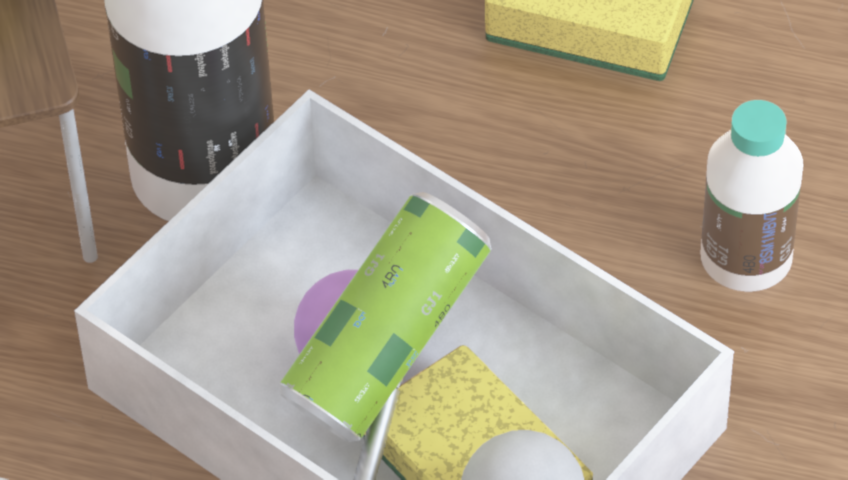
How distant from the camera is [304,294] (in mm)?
1901

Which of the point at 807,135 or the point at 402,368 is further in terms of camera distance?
the point at 807,135

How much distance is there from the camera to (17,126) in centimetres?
198.5

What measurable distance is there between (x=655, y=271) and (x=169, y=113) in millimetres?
296

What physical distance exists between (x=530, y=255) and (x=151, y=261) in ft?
0.696

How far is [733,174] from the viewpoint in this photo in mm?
1830

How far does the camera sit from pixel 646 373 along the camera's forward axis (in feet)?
6.073

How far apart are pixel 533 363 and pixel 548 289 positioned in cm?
4.3

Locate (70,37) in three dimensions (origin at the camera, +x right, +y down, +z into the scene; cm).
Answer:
(-21.7, -12.5, 202.7)

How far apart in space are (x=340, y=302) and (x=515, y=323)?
14.7 centimetres

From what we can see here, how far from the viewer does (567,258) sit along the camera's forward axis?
1825 mm

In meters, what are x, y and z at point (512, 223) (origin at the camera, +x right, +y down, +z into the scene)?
(0.049, -0.009, 1.839)

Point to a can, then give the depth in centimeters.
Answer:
[385,316], 176.1 centimeters

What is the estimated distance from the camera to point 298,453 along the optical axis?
5.736 feet

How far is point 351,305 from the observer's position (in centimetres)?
176.7

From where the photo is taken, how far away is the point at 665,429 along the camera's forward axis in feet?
5.764

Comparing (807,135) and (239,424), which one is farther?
(807,135)
